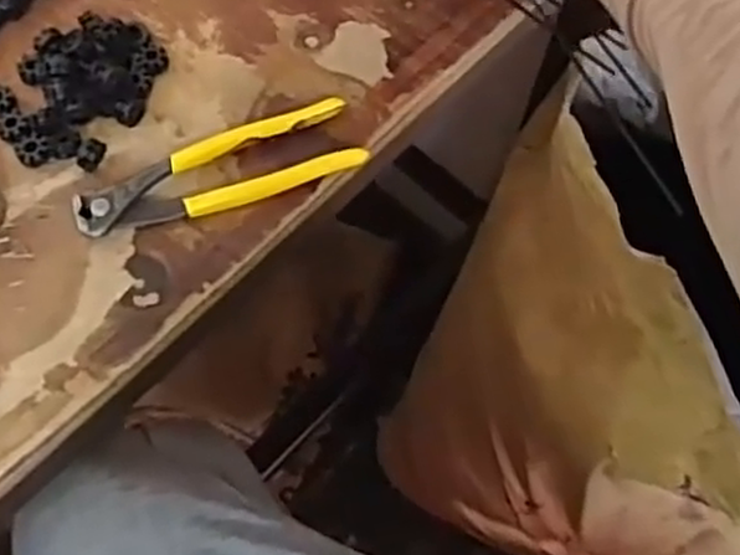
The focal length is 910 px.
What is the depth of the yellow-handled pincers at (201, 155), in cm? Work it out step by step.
Endpoints: (76, 223), (343, 97)
Physical span ≈ 17.4 cm
Span in the image = √((343 − 76)² + (223 − 97)²) = 295 px
Depth = focal length × physical span / span in the image = 910 × 17.4 / 295 = 53.7 cm
